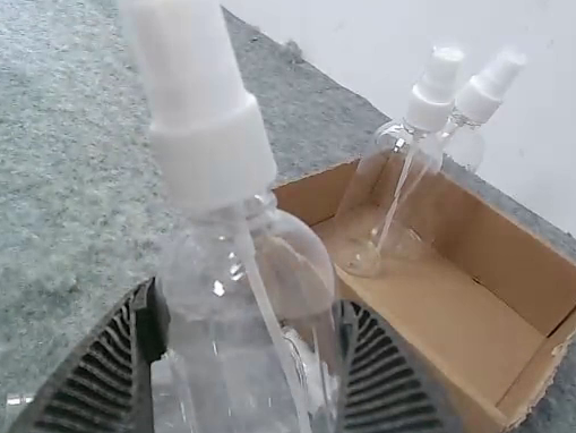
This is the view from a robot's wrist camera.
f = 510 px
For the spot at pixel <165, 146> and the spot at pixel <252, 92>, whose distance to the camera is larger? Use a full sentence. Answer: Between the spot at pixel <165, 146> and the spot at pixel <252, 92>, the more distant from the lens is the spot at pixel <252, 92>.
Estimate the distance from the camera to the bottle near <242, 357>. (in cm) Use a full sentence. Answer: The camera sees the bottle near <242, 357> at a depth of 11 centimetres.
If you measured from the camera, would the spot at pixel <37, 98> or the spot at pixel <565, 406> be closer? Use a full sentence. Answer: Looking at the spot at pixel <37, 98> and the spot at pixel <565, 406>, what sits nearer the lens is the spot at pixel <565, 406>.
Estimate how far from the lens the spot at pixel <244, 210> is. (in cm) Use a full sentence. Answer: The camera is separated from the spot at pixel <244, 210> by 10 centimetres.
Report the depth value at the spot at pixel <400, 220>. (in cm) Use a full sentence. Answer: The depth of the spot at pixel <400, 220> is 32 centimetres.
